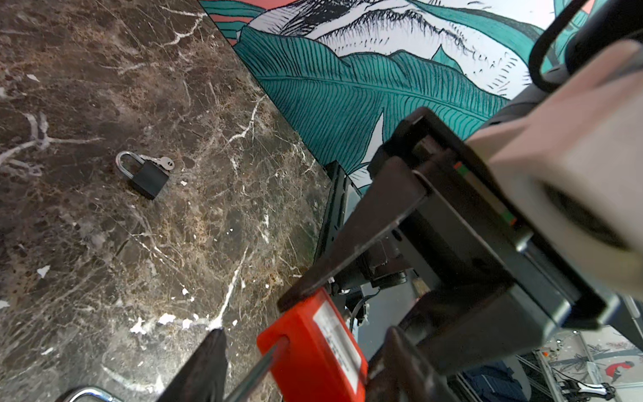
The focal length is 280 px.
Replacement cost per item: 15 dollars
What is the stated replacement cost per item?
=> 15 dollars
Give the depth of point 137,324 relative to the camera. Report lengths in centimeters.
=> Depth: 23cm.
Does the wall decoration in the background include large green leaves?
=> Yes, the wall decoration includes large green leaves.
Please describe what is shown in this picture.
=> The picture shows a robotic gripper holding a red object with a pale label above a brown marbled surface, with a small padlock lying nearby and a leafy mural in the background.
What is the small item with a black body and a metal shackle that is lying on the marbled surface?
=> It is a padlock.
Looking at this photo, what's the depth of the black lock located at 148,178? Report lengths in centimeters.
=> Somewhere near 28cm.
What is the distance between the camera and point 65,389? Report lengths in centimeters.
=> Roughly 19cm.
